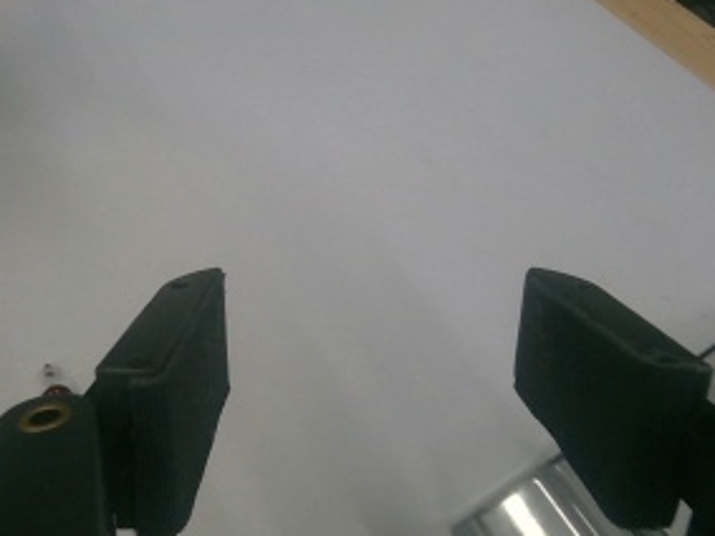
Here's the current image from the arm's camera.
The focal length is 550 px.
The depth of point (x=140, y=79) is 0.320m.
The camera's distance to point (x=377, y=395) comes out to 0.233m.
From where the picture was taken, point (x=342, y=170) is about 0.301m away.
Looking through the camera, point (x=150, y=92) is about 0.315m away.
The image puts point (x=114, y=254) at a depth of 0.252m.
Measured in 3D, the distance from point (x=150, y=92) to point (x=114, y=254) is 0.116m.
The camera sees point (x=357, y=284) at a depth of 0.262m.
